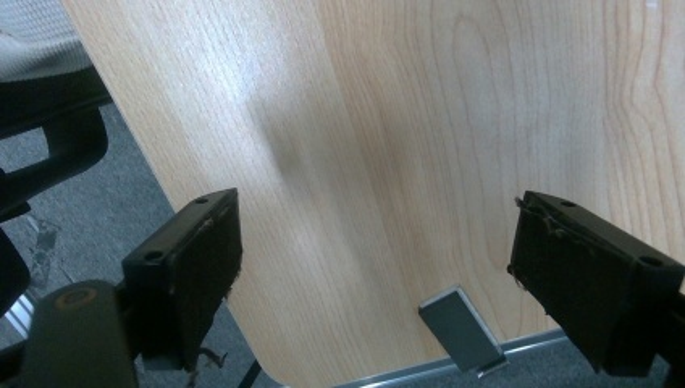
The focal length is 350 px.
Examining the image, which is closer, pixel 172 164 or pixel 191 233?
pixel 191 233

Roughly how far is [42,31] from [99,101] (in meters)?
0.105

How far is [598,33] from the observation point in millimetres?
121

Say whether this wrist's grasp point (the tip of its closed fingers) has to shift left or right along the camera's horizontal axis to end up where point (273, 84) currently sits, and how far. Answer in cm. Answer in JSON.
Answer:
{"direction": "left", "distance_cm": 3.3}

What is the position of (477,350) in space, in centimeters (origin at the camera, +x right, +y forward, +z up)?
(6.5, 16.9, -7.5)

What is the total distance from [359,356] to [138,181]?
76.9 centimetres

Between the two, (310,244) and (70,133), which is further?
(70,133)

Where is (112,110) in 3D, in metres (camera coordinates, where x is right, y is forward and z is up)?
(-0.476, 0.723, 0.172)

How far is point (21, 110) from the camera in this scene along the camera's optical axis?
0.273 meters

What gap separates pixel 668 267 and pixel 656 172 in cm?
10.8

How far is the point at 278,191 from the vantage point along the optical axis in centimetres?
14.1

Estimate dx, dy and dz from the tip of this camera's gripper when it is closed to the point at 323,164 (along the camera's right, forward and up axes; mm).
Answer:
(-16, 25, 18)

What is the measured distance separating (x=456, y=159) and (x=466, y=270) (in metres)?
0.052

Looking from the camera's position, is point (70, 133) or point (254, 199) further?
point (70, 133)

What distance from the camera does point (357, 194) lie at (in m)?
0.142

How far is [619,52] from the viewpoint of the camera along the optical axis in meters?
0.124

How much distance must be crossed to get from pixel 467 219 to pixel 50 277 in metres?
1.077

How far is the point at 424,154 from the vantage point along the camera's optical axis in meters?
0.136

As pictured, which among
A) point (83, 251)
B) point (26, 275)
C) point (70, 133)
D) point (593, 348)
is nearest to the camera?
point (593, 348)

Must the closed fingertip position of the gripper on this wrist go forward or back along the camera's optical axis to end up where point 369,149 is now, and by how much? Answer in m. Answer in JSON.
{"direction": "forward", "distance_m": 0.023}

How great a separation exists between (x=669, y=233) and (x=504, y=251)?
7.1 centimetres

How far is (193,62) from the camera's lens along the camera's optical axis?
4.84 inches

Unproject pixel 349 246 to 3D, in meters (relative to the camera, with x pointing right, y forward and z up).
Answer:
(0.003, 0.150, -0.023)

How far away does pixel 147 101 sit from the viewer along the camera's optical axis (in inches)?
5.02

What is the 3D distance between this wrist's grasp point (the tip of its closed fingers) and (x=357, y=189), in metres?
0.030

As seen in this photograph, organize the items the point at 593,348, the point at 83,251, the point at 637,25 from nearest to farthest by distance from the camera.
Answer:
the point at 593,348 → the point at 637,25 → the point at 83,251

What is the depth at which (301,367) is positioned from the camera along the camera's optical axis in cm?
17.5
